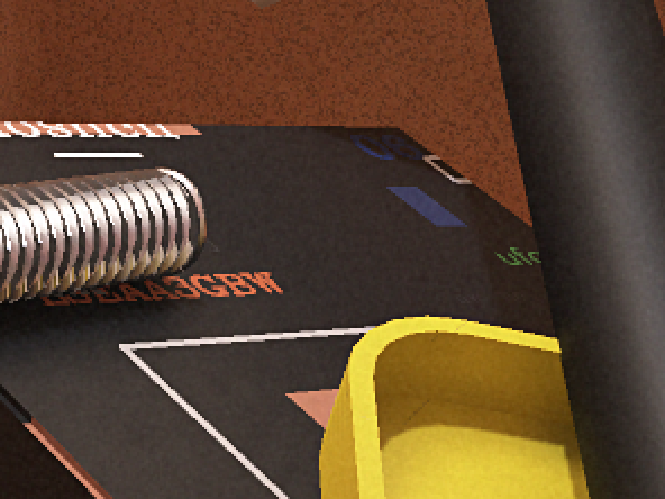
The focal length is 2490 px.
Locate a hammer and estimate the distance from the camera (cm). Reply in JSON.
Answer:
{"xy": [609, 144], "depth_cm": 32.8}

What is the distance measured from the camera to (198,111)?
55.5 centimetres

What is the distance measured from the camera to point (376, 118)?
1.777 feet

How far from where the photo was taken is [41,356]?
0.325m

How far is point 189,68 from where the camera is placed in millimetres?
550
